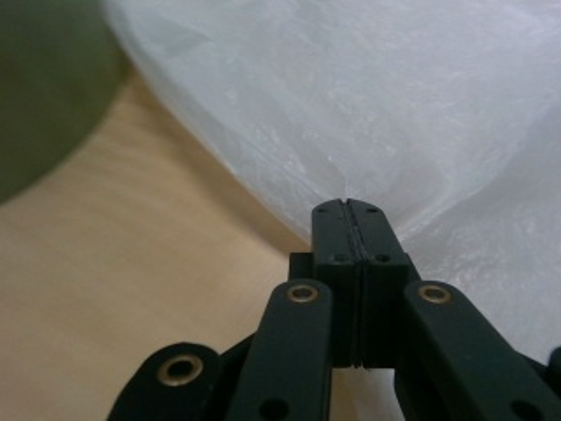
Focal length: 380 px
Q: Depth reading at pixel x=100, y=369? A rough figure will do.
A: 12 cm
Q: Can you tell how far the white plastic bag at x=482, y=132 is from the camera? A rough figure will do.
A: 15 cm
Q: how much behind pixel x=400, y=135 is pixel x=397, y=35
A rough figure will do.
A: 4 cm
